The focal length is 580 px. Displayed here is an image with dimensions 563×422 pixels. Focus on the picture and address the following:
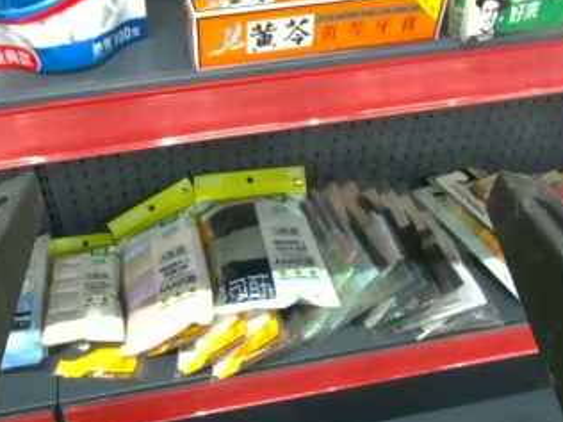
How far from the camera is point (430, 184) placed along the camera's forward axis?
972 millimetres

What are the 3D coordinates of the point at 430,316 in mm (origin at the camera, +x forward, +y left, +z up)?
(773, -181, -132)

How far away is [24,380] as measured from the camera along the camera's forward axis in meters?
0.696

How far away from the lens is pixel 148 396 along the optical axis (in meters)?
0.697

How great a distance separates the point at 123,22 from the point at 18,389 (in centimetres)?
48.1

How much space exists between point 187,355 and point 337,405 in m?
0.425

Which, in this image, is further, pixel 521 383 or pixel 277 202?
pixel 521 383

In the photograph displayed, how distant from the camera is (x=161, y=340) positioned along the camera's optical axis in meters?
0.699

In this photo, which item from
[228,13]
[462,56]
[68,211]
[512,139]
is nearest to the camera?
[228,13]

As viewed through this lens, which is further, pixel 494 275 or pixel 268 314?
pixel 494 275

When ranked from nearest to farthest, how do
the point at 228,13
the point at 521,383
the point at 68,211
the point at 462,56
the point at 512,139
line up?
the point at 228,13, the point at 462,56, the point at 68,211, the point at 512,139, the point at 521,383

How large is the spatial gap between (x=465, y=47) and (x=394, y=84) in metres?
0.063

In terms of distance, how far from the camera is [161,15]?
0.498 metres

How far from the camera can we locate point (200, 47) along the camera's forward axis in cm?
41.1

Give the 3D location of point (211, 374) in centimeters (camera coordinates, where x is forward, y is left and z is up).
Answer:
(71.2, 8.8, -19.8)

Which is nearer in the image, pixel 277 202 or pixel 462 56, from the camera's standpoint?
pixel 462 56

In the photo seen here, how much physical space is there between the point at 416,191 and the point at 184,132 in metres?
0.605

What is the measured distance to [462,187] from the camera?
0.957 metres

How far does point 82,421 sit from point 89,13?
49.1cm

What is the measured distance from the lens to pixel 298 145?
0.882 m

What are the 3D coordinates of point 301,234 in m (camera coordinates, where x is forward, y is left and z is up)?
(0.766, -0.021, -0.029)

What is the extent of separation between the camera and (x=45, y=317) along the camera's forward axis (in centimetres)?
72.0

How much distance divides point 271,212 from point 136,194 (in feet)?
0.683
